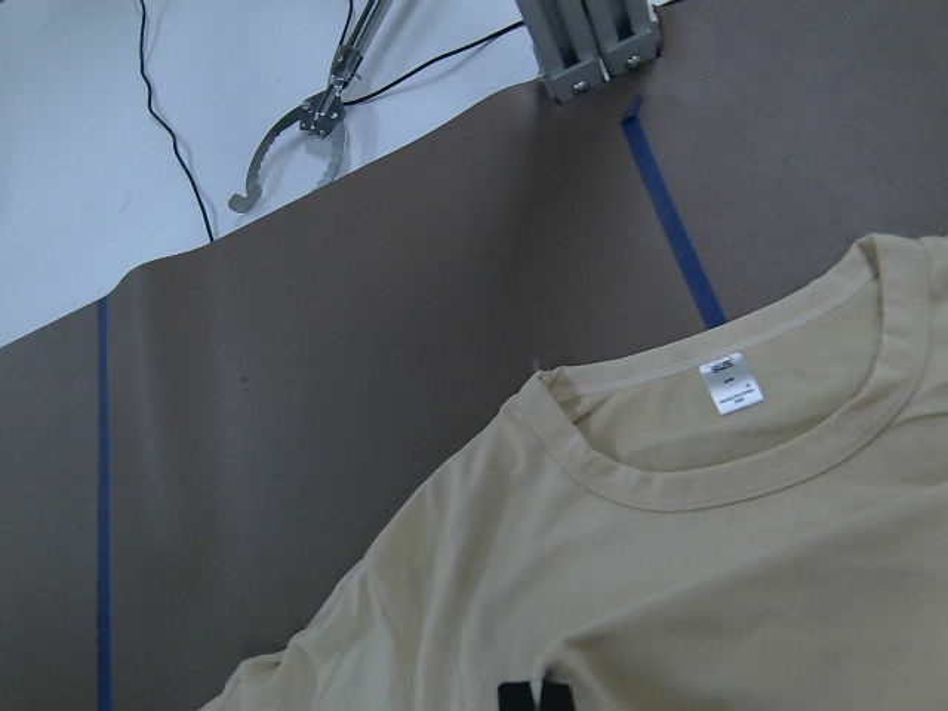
[INFO] the label z-depth: 32.0 centimetres
[INFO] the label - width: 2.1 centimetres
